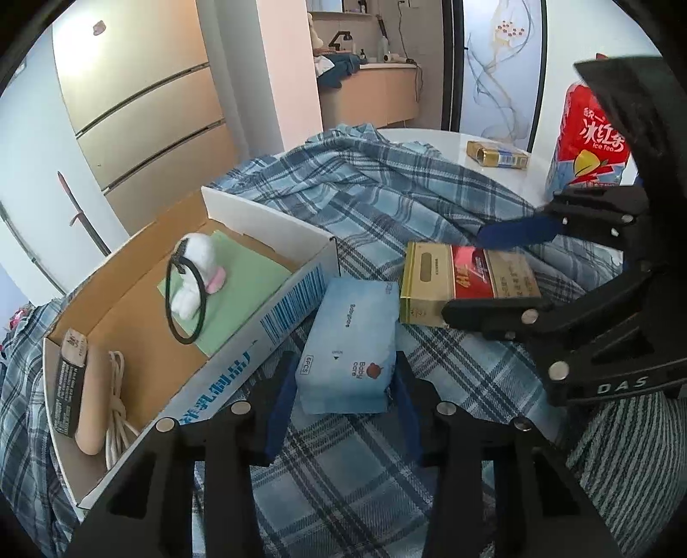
Prompt: 1 in wide hole, the light blue Babycare tissue pack at (344, 372) pass or not
Answer in JSON.
Response: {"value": false}

Prompt: Not the pixel distance, the real one: how far is the cardboard box at (440, 274) from the light blue Babycare tissue pack at (344, 372)? Use inches. Answer in JSON.
Response: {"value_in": 3.2}

Prompt: Please compare the light blue Babycare tissue pack at (344, 372) and the cardboard box at (440, 274) and say which is nearer to the camera. Answer in JSON.
Response: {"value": "light blue Babycare tissue pack"}

